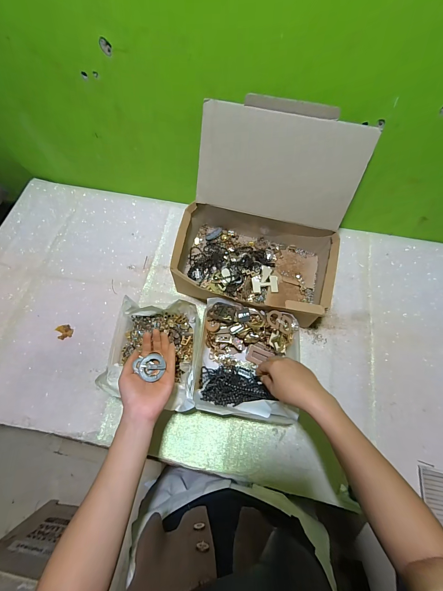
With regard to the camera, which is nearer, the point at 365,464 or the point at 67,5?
the point at 365,464

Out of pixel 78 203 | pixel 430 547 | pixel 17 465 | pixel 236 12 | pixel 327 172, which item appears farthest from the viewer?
pixel 17 465

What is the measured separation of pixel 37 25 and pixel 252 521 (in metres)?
0.800

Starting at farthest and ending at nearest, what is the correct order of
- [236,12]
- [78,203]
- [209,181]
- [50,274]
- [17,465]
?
[17,465], [78,203], [50,274], [209,181], [236,12]

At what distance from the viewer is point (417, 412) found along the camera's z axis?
52.1 centimetres

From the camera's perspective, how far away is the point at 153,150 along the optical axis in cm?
57.8

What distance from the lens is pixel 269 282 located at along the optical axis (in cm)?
60.1

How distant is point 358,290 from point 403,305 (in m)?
0.103

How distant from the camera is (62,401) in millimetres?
523

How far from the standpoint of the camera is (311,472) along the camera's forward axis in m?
0.476

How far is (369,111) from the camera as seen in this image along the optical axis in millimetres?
441

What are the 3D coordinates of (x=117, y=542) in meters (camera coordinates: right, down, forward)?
(-0.123, 0.291, 0.308)

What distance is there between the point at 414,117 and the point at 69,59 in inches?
23.47

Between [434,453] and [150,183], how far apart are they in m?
0.839

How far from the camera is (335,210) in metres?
0.527

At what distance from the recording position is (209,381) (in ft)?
1.664

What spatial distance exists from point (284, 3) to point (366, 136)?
226 mm

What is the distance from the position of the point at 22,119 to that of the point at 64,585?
2.639ft

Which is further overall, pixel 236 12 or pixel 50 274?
pixel 50 274

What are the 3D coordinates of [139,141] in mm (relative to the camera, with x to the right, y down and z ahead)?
(-181, -340, 568)

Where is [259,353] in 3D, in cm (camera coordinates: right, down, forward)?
(7.8, 12.1, 55.0)

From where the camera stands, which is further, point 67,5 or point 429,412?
point 429,412

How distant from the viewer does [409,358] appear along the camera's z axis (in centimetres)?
56.1
